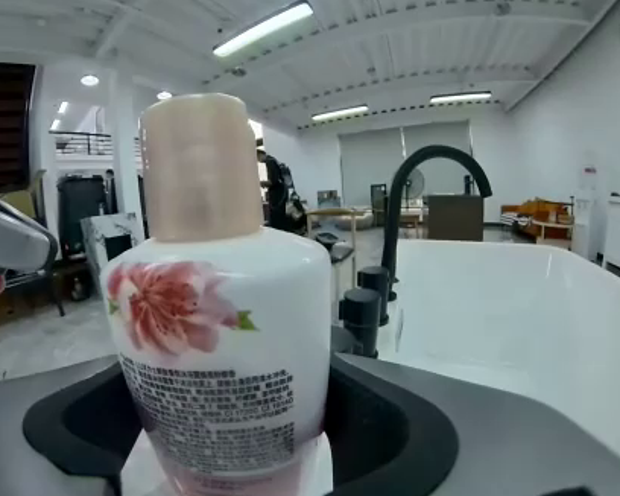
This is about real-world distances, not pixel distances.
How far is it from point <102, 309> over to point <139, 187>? 1.71 m
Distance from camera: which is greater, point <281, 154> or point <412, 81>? point <281, 154>
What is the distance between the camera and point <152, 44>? 1.66 m
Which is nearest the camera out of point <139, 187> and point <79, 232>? point <79, 232>
